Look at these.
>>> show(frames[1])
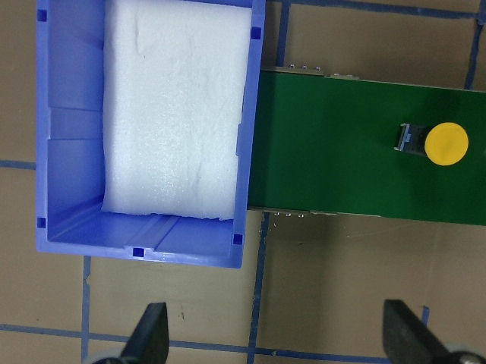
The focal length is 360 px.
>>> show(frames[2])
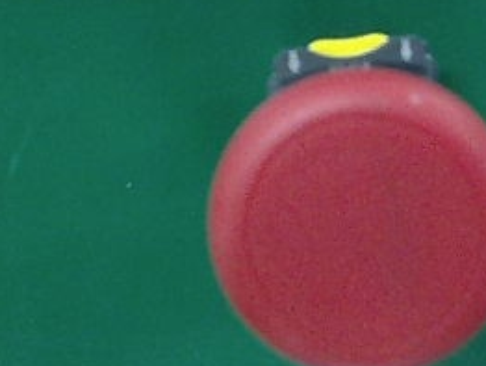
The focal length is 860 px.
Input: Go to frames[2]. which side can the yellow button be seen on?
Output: Right.
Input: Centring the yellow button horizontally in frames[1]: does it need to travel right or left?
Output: Left.
